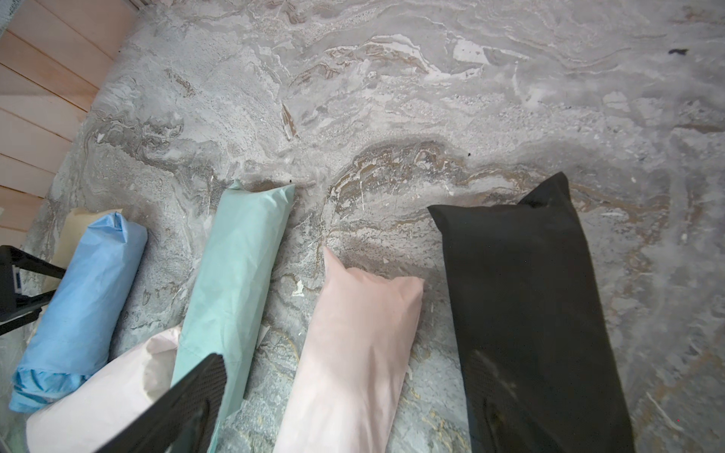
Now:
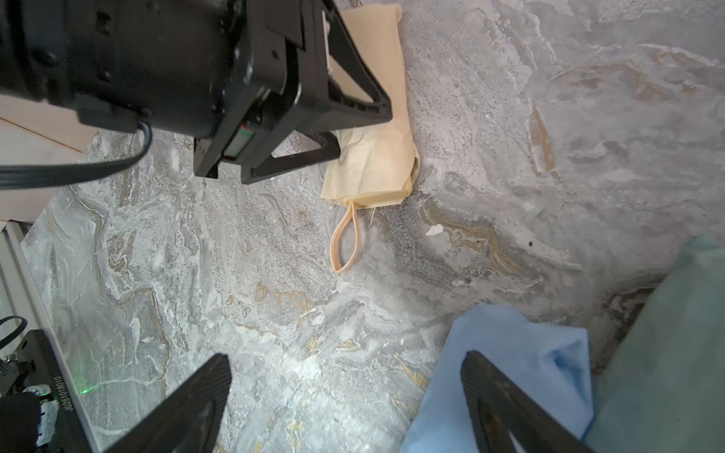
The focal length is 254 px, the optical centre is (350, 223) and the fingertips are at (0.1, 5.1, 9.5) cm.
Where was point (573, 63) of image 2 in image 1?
[297, 73]
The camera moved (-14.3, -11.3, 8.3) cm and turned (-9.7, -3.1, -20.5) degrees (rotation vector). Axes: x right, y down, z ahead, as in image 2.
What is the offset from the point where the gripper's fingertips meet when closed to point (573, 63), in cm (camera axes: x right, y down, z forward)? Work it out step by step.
In image 1: (297, 73)
Lens distortion: small
With the camera's turn undone = (297, 73) rotated by (9.7, 3.1, 20.5) degrees = (376, 1)
Parallax in x = 376 - 573 = -197 px
Pixels from centre = 376 - 350 = 26 px
Depth = (focal length * move right - pixels from centre * move ahead) / parallax = (254 * (-14.3) - 26 * 8.3) / (-197) = (-3632.2 - 215.8) / (-197) = -3848 / (-197) = 19.5 cm
Right of the camera ~ 17.3 cm
Down from the camera ~ -11.5 cm
From the fingertips = (right, down, depth) - fingertips = (17.3, -11.5, 19.5) - (0.1, 5.1, 9.5) = (17.2, -16.6, 10.0) cm
Between the fingers? no
